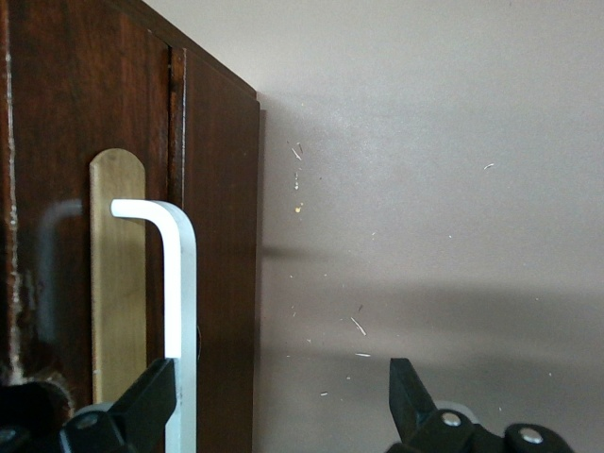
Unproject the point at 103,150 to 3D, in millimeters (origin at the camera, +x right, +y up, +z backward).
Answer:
(-79, 31, -141)

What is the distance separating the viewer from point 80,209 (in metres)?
0.132

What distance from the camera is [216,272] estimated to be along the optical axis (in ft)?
0.759

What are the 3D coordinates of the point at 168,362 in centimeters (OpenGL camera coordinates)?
(-5.4, -5.2, -14.4)

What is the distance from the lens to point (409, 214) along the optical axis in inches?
10.51

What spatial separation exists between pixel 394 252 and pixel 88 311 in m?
0.200

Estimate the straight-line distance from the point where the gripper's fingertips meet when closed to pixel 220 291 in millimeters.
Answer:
88

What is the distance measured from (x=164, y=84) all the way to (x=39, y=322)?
120 millimetres

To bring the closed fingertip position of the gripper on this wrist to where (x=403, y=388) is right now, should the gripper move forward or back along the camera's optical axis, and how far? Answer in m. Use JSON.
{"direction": "back", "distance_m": 0.039}

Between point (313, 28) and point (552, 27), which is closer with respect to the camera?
point (552, 27)

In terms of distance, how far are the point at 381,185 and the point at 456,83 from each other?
86mm

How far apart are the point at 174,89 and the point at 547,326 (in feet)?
0.909

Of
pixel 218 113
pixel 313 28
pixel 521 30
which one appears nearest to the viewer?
pixel 218 113

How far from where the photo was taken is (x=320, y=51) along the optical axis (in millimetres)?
276

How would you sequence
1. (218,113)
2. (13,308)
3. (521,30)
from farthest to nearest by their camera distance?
(521,30)
(218,113)
(13,308)

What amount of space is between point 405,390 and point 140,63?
0.171 metres

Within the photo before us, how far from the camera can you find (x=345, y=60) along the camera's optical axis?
10.69 inches

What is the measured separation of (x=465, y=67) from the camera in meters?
0.251

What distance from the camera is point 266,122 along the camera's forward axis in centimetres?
29.0

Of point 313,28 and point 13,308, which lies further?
point 313,28

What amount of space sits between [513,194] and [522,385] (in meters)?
0.134

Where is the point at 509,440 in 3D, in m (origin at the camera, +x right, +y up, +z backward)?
(0.054, -0.055, -0.096)

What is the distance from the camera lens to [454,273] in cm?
26.2

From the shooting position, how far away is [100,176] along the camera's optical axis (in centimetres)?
13.9

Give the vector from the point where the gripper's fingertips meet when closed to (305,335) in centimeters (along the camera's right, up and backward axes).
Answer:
(1.1, -2.2, -12.9)

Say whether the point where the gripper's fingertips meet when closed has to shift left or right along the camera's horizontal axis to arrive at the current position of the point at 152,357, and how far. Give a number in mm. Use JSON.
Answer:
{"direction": "left", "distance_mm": 61}
